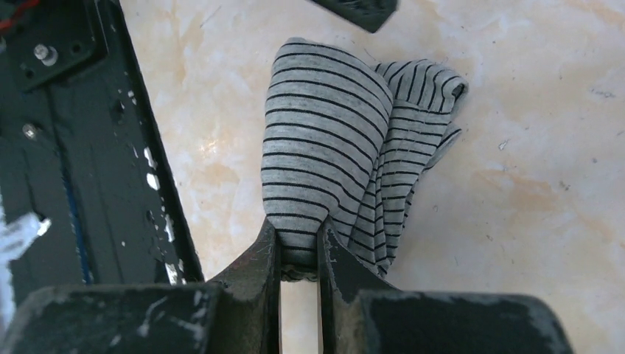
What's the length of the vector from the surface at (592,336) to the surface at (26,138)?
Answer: About 13.6 inches.
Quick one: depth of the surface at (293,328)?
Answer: About 6.6 inches.
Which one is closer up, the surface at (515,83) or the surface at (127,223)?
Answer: The surface at (515,83).
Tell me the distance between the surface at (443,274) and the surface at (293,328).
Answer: About 3.2 inches.
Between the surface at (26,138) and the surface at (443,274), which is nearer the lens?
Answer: The surface at (443,274).
